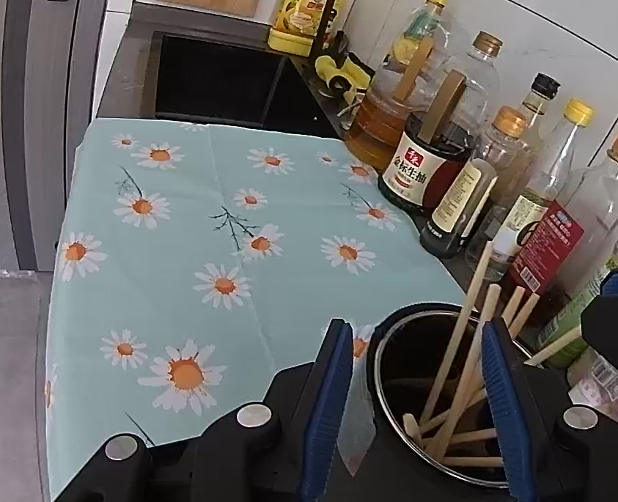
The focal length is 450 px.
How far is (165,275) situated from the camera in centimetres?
39.8

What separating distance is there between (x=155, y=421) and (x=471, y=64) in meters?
0.51

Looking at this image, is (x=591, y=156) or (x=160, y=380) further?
(x=591, y=156)

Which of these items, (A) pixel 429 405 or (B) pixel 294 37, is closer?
(A) pixel 429 405

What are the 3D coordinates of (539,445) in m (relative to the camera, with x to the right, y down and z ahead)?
(0.039, 0.036, 0.069)

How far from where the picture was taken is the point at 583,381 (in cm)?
36.4

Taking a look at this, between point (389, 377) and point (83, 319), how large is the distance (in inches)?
10.02

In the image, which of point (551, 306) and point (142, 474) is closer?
point (142, 474)

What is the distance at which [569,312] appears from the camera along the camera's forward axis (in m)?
0.42

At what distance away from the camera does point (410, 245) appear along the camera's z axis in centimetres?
54.4

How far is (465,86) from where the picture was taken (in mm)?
498

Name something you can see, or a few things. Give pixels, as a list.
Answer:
- utensil cup (418, 431)

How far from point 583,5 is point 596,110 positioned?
0.484 feet

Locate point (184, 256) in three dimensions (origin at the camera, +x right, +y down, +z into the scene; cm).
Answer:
(-12.1, 0.6, 42.6)

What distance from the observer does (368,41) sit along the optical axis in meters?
0.93

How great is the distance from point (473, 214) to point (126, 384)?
0.41 m

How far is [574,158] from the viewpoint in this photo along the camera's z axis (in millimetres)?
463

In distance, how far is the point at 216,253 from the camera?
44.1 cm
